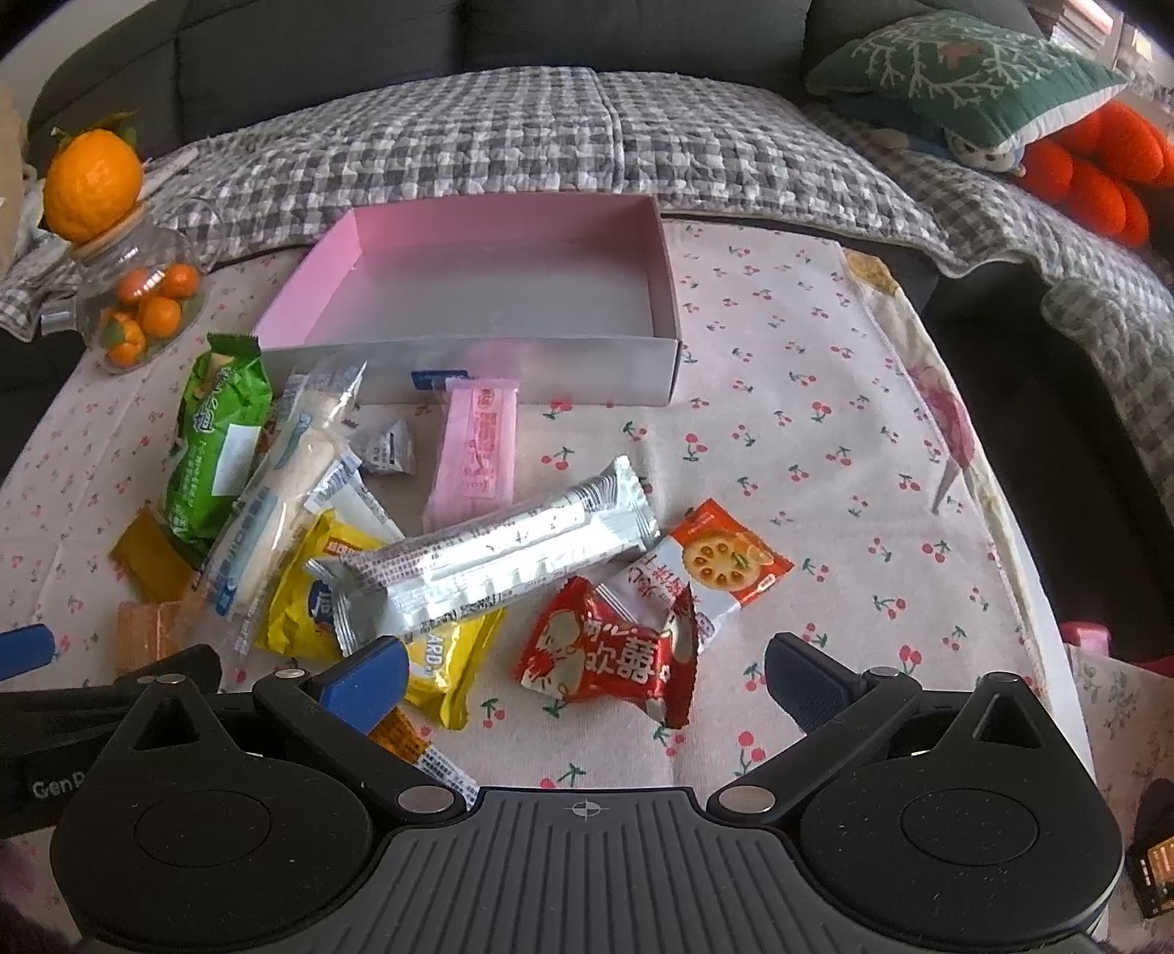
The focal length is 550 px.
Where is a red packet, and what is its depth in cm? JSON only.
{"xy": [613, 650], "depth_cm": 18.4}
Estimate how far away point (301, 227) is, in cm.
38.8
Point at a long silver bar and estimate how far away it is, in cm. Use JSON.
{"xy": [492, 547], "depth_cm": 19.0}
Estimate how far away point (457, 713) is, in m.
0.191
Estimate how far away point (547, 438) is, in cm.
28.0
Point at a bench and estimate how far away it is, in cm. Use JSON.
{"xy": [844, 456], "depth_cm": 27.4}
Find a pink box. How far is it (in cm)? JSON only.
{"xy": [507, 294], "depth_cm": 35.9}
